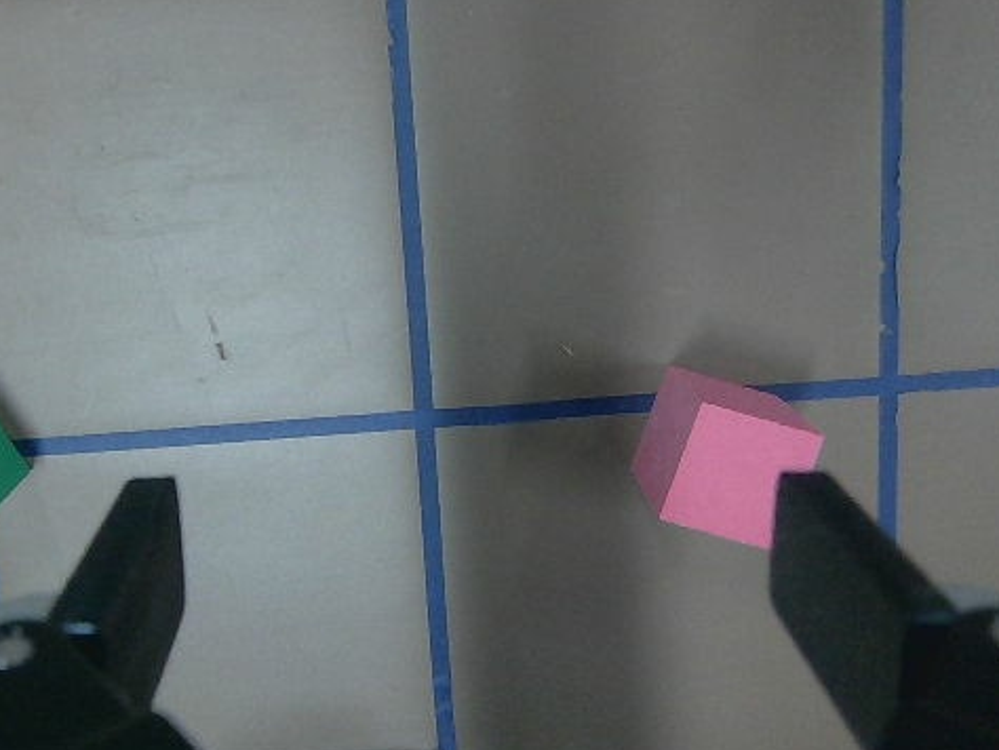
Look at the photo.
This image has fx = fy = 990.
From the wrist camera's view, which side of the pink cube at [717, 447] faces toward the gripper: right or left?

left

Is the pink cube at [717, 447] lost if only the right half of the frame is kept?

no

